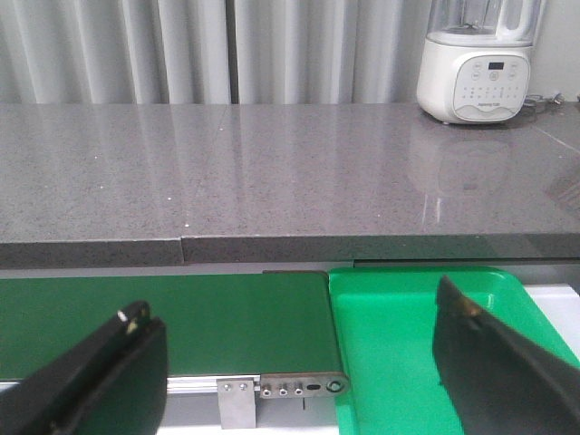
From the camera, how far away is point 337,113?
1.080 meters

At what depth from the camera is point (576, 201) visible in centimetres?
66.5

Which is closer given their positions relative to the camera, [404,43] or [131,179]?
[131,179]

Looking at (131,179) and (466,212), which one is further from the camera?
(131,179)

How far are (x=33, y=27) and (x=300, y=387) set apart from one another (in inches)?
40.89

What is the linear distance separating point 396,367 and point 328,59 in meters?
0.808

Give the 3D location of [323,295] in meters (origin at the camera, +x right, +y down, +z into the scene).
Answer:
(0.041, 0.101, 0.508)

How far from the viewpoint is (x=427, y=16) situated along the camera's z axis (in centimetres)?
107.6

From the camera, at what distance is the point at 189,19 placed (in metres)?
1.060

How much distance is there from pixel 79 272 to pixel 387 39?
0.871 m

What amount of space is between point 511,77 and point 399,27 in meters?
0.304

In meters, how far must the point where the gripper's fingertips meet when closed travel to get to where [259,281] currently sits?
0.418

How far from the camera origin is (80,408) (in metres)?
0.076

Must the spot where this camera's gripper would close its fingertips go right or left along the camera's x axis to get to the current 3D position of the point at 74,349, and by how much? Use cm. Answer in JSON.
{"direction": "left", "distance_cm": 4.5}

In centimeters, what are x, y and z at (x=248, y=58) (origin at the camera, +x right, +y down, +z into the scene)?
(-9.3, -36.0, 108.6)

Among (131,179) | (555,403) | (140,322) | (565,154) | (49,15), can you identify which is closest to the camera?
(555,403)

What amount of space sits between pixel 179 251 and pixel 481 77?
698 millimetres

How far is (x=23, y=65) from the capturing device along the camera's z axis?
1083mm

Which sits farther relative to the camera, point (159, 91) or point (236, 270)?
point (159, 91)

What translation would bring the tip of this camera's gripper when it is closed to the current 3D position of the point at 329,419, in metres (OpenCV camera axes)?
(0.039, 0.181, 0.334)

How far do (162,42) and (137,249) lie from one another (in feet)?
2.253

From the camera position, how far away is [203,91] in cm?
114.4

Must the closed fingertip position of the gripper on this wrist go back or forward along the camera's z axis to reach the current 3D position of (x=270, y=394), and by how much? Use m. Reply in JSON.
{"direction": "forward", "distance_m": 0.296}

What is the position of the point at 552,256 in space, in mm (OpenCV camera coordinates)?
(353, 65, 600)

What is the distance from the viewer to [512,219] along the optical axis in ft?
2.010

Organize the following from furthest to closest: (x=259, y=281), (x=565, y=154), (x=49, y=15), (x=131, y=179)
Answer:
(x=49, y=15) → (x=565, y=154) → (x=131, y=179) → (x=259, y=281)

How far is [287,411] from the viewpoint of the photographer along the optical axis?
459 millimetres
